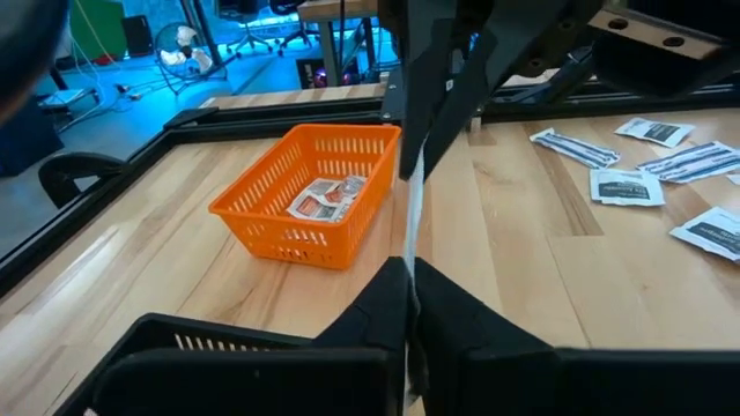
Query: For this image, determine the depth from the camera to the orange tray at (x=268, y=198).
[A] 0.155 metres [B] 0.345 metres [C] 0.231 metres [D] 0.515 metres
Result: B
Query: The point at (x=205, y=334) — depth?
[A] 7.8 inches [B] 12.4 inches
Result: A
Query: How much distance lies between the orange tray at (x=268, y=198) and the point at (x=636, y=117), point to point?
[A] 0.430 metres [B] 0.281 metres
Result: A
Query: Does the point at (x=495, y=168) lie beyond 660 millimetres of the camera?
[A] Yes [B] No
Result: B
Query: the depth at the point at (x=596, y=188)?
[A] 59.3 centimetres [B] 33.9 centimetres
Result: B
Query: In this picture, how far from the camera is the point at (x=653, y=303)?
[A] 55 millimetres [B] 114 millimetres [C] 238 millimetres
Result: C
